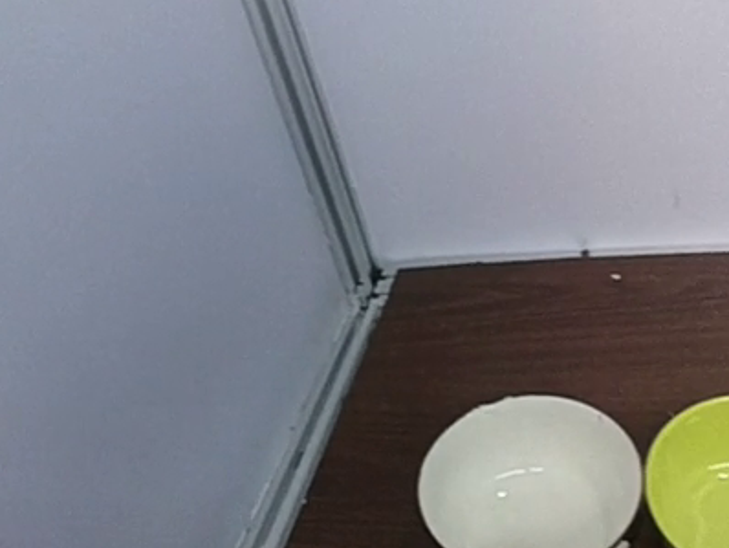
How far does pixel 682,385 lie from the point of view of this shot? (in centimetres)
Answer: roughly 37.1 cm
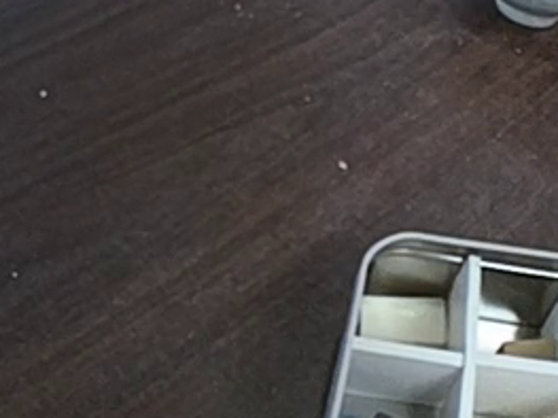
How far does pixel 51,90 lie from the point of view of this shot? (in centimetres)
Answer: roughly 40.3 cm
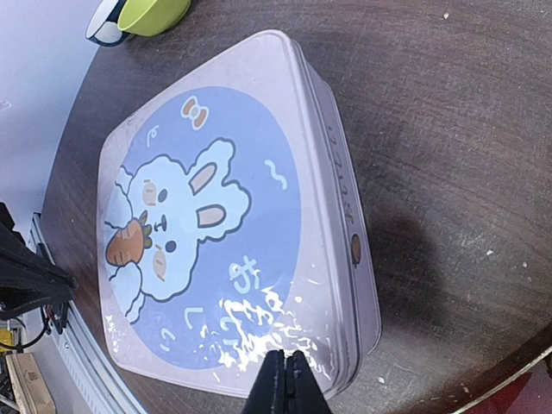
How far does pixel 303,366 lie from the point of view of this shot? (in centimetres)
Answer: roughly 7.8 cm
